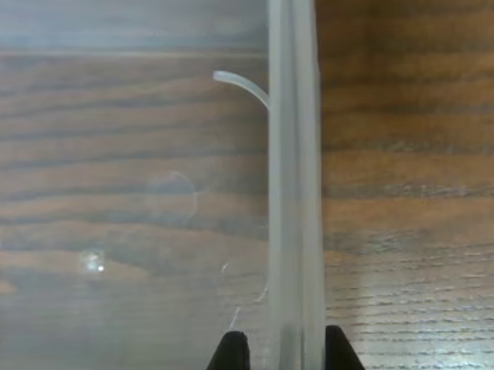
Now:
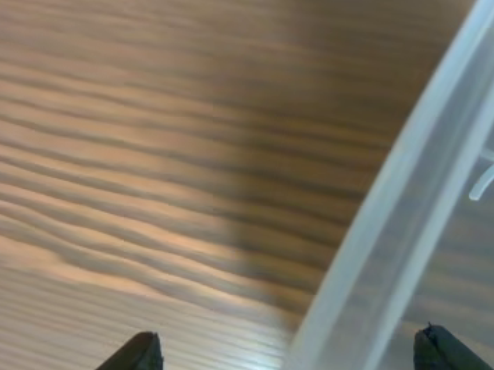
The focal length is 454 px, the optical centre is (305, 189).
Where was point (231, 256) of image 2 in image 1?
out of view
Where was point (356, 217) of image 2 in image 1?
out of view
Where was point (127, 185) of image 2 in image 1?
out of view
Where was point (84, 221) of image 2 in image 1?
out of view
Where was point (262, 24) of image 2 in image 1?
out of view
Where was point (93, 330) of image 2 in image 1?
out of view
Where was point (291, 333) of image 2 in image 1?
out of view
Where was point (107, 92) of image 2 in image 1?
out of view
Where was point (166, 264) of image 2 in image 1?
out of view
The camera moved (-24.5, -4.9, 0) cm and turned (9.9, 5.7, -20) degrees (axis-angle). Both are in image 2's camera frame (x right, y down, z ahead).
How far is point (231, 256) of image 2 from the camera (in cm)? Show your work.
Match in image 1: out of view, so can't triangulate
Depth by eye ≈ 17.8 cm
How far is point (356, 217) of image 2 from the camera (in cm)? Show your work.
Match in image 1: out of view, so can't triangulate
Depth by eye ≈ 17.7 cm
